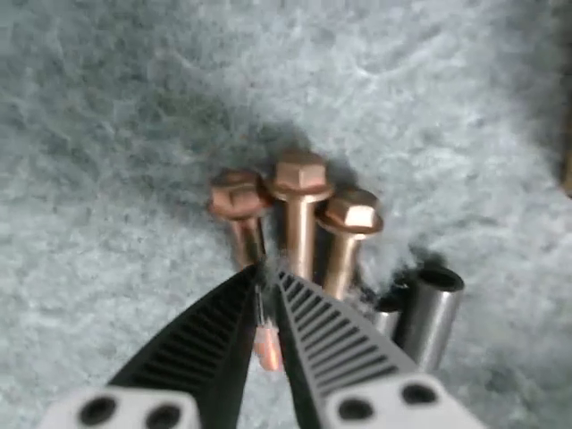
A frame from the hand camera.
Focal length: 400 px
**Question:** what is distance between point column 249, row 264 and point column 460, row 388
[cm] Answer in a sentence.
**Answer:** Between point column 249, row 264 and point column 460, row 388, the distance is 9.8 cm.

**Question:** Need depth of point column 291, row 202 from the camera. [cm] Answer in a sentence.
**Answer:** From the lens, point column 291, row 202 is about 11.8 cm away.

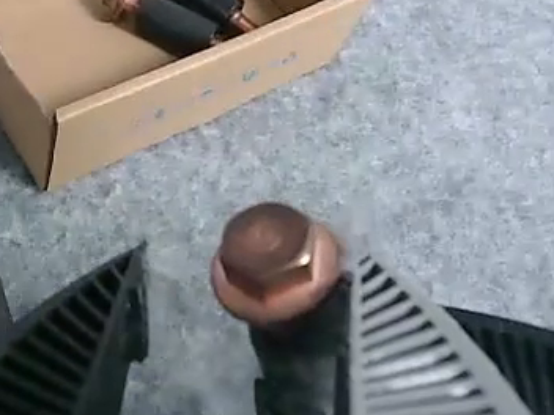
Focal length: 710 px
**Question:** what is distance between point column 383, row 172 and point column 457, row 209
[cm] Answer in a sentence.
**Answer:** Between point column 383, row 172 and point column 457, row 209, the distance is 3.5 cm.

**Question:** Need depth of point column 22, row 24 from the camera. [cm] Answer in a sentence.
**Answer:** From the lens, point column 22, row 24 is about 28.7 cm away.

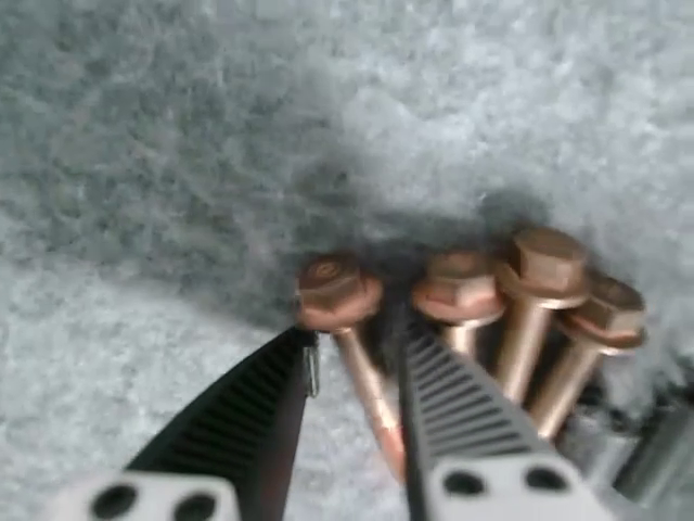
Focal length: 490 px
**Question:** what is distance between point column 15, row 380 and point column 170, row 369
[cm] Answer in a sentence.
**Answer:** Between point column 15, row 380 and point column 170, row 369, the distance is 4.3 cm.

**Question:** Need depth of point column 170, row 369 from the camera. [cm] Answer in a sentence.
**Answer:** From the lens, point column 170, row 369 is about 12.7 cm away.

